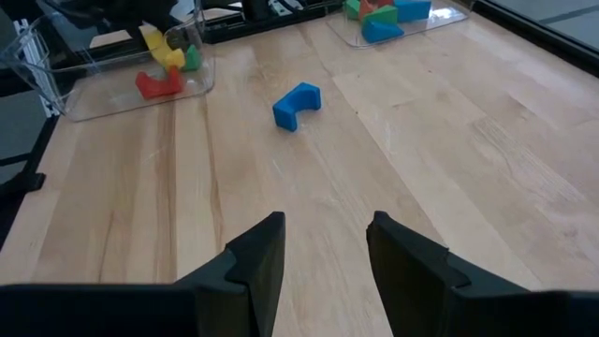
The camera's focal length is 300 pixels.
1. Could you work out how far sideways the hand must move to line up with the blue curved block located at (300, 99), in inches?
left 0.5 inches
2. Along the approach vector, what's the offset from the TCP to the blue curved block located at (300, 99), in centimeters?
30.4 centimeters
